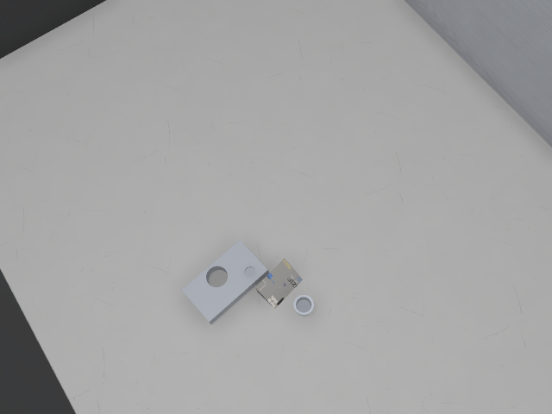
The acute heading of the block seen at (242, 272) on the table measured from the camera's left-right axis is 42 deg.
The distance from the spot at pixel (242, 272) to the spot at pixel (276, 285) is 66 mm.
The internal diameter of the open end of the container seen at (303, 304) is 28 mm.
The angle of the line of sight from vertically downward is 22 deg.
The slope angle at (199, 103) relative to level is 0 deg.
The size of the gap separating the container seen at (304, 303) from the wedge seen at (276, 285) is 20 mm.
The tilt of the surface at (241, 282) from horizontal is 0 deg.
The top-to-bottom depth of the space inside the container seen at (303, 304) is 16 mm.
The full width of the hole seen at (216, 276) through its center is 40 mm.
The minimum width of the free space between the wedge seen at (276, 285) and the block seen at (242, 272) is 8 mm.
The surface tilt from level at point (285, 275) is 38 deg.
